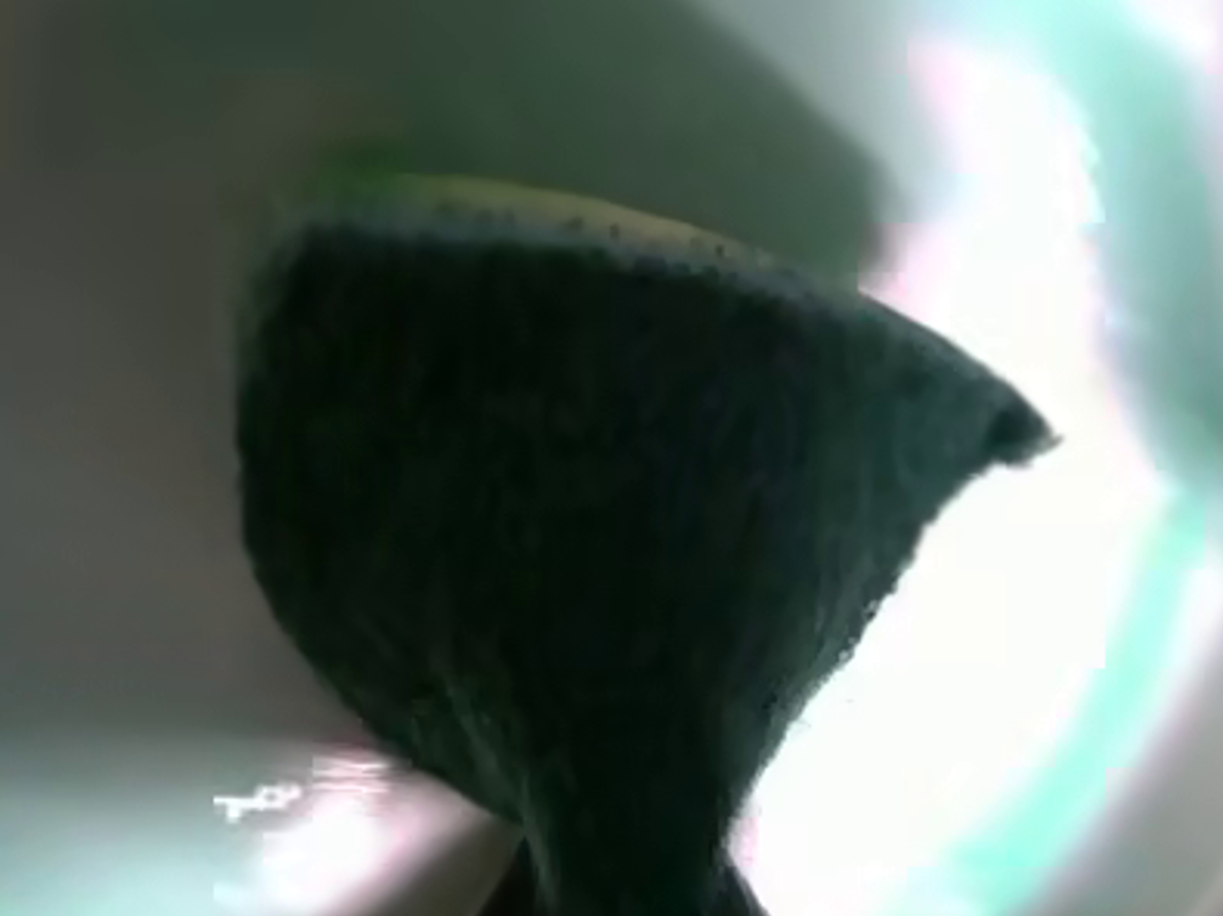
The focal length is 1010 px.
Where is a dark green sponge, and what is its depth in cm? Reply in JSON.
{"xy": [583, 533], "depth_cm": 7.8}
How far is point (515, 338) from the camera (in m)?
0.08
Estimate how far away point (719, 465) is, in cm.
7.8
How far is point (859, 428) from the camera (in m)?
0.08
